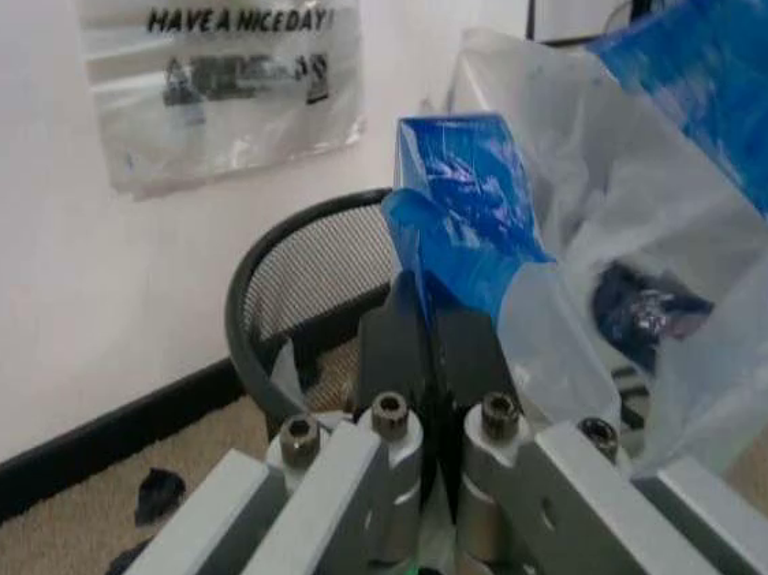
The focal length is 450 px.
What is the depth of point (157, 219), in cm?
47.2
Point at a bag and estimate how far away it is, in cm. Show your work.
Position in the image: (224, 68)
Edges: (90, 81), (360, 74)
Span in the image = √((360 − 90)² + (81 − 74)²) = 270 px
Physical span ≈ 29.7 cm
Distance from the camera = focal length × physical span / span in the image = 450 × 29.7 / 270 = 49.5 cm
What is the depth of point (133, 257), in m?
0.468
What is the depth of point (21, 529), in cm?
44.9
